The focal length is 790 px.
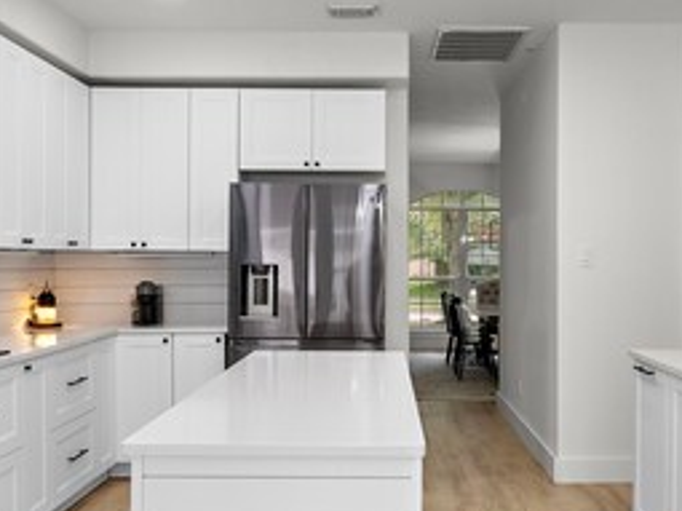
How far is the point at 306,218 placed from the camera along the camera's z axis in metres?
4.67

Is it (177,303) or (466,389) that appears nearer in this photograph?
(177,303)

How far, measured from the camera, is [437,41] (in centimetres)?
503

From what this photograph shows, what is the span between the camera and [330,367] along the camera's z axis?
295cm

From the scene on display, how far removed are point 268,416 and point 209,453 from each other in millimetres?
342

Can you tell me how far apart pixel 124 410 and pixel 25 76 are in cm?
194

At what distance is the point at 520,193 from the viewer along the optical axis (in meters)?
5.92

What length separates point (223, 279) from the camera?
532 cm

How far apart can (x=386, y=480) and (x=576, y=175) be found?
331 cm

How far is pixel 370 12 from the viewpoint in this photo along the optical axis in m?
4.46

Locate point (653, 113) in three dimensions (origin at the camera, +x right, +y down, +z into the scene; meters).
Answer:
(1.85, -0.83, 4.55)

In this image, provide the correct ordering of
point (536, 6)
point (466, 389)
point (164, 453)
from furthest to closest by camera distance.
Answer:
point (466, 389)
point (536, 6)
point (164, 453)

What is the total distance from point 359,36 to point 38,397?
8.98 feet

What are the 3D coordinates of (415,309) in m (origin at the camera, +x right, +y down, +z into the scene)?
(1.16, 0.81, 11.77)

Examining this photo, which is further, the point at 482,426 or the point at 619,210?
the point at 482,426

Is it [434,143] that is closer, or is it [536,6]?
[536,6]

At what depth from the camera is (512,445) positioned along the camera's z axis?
550 centimetres

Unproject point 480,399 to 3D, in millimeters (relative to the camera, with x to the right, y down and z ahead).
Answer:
(1322, 1355, 7303)

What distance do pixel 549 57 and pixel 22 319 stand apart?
3.64 m

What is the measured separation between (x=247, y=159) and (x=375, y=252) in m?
1.04

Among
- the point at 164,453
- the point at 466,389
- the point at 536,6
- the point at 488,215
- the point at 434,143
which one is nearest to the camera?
the point at 164,453

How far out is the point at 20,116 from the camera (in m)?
4.26

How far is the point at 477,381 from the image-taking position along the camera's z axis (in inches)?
332
